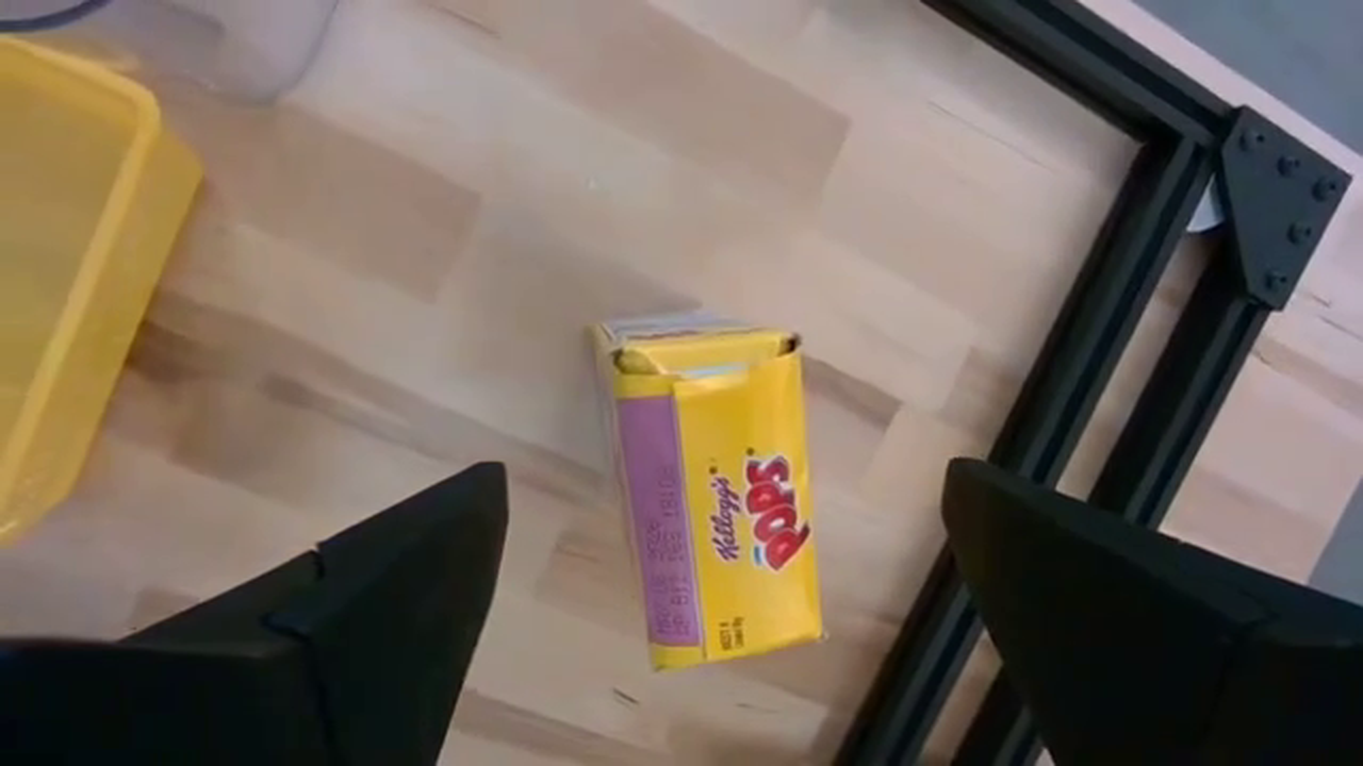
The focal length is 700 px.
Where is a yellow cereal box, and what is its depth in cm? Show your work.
Pixel: (697, 371)
Edge pixels: (625, 498), (807, 466)
Apparent size = √((807 - 625)² + (498 - 466)²) = 185 px
Physical size ≈ 3.9 cm
Distance = focal length · physical size / apparent size = 700 · 3.9 / 185 = 14.8 cm
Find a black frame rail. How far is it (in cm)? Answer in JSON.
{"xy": [1208, 139], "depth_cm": 26.9}
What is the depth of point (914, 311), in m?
0.278
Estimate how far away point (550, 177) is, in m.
0.250
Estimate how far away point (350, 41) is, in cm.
23.3
